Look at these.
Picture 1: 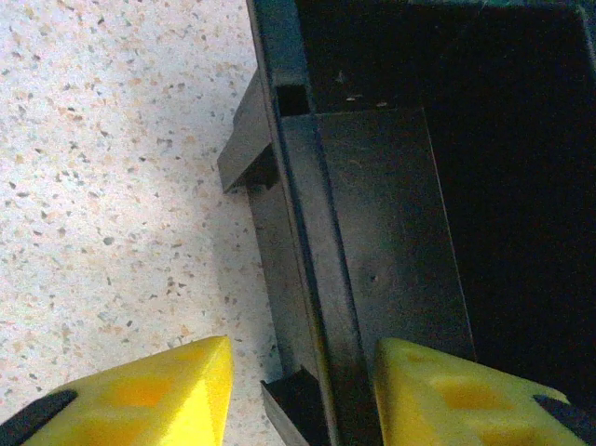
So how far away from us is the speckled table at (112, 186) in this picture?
13.4 centimetres

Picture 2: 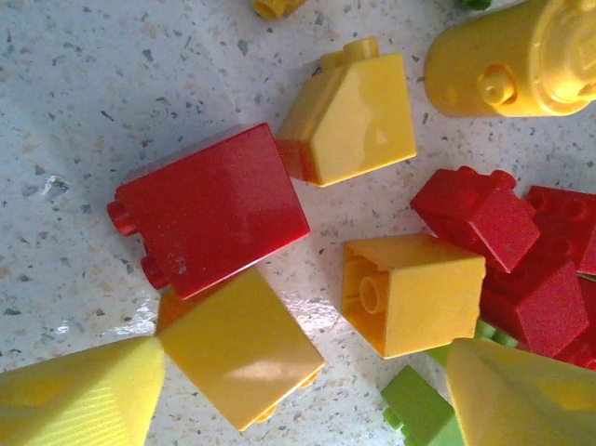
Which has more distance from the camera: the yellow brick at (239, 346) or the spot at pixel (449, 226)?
the spot at pixel (449, 226)

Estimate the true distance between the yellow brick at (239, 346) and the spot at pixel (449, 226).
8.6 centimetres

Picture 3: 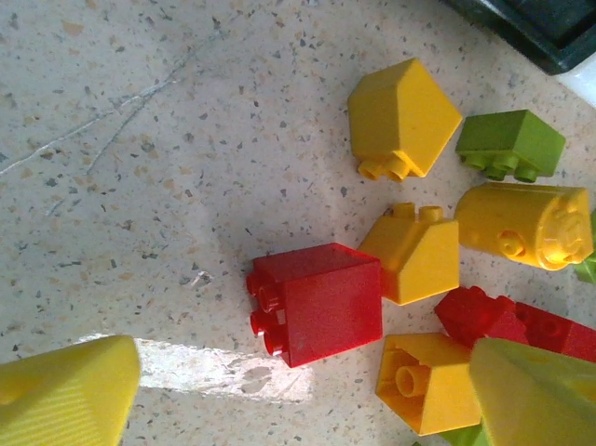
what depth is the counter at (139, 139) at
12.1 centimetres

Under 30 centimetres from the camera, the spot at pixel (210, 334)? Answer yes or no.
yes

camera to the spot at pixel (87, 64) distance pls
11.2 centimetres

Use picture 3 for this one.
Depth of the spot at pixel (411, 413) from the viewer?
15.9 centimetres

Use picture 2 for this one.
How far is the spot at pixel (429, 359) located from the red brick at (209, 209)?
13.6 centimetres

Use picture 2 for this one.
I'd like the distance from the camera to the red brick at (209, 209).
8.8 centimetres

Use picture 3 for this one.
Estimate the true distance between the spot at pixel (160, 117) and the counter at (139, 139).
1.0 centimetres

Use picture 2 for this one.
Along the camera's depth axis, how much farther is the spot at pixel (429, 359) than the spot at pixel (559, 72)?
7.4 centimetres

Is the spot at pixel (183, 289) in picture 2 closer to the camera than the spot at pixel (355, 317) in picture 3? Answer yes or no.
yes

